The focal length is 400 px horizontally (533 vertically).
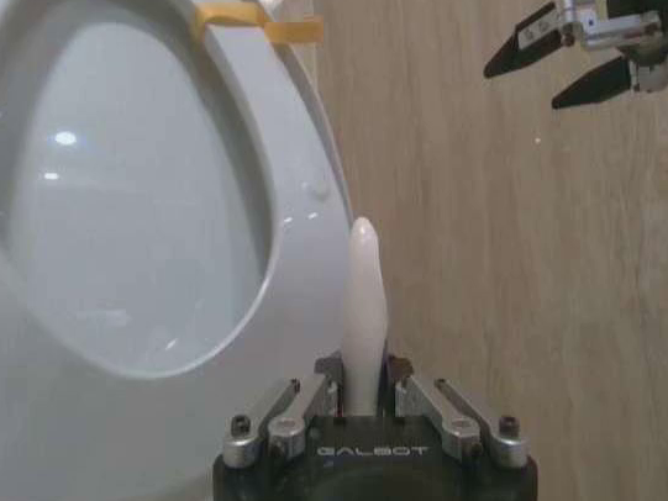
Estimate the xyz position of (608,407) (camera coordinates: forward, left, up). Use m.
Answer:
(0.489, -0.348, -0.150)

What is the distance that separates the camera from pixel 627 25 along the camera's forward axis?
0.762ft

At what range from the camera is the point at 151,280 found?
337 mm

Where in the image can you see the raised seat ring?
[282,314]

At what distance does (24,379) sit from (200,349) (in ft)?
0.429

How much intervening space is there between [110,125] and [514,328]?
54.2cm

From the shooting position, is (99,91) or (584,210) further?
(584,210)

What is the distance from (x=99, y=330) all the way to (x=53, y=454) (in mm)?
85

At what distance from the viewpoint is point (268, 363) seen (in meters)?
0.308

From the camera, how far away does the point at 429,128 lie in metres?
0.700

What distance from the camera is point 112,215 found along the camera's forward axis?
1.094ft

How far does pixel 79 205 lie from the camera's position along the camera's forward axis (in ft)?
1.044

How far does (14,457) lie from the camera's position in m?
0.217

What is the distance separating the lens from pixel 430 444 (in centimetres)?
11.7

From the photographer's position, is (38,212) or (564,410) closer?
(38,212)

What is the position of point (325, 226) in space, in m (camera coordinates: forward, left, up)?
(0.379, 0.008, 0.018)

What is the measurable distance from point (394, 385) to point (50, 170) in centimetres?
29.8

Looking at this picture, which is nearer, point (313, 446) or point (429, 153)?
point (313, 446)
